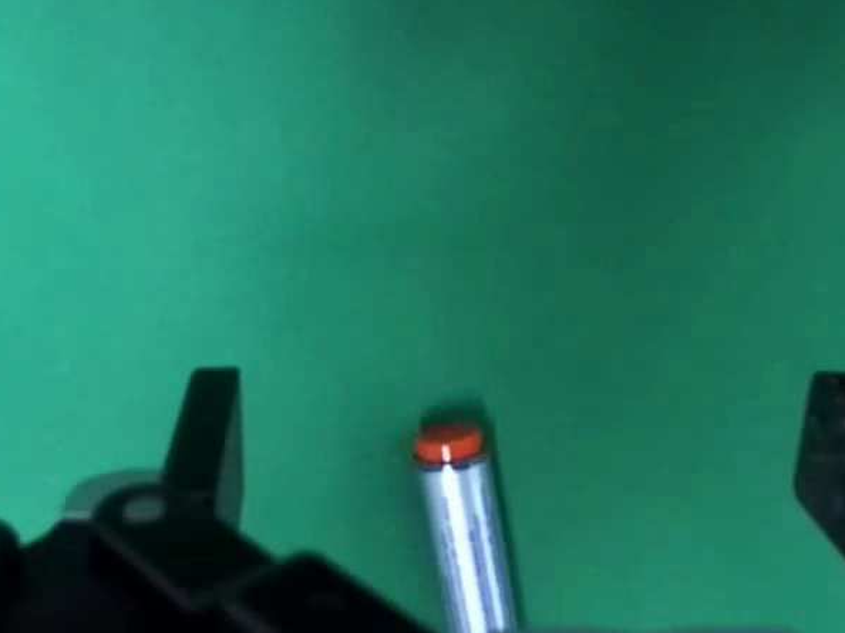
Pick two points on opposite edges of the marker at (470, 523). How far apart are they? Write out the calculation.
True size ~ 1.9 cm
Edges: (430, 530), (503, 518)
Apparent size = sqrt((503 - 430)**2 + (530 - 518)**2) = 74 px
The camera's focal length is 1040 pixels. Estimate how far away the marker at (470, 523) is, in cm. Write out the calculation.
Depth = focal length * true size / apparent size = 1040 * 1.9 / 74 = 26.7 cm
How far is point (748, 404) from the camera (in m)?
0.273
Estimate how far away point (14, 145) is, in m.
0.267
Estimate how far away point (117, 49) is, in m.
0.264
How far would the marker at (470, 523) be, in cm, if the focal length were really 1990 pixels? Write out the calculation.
Depth = focal length * true size / apparent size = 1990 * 1.9 / 74 = 51.1 cm
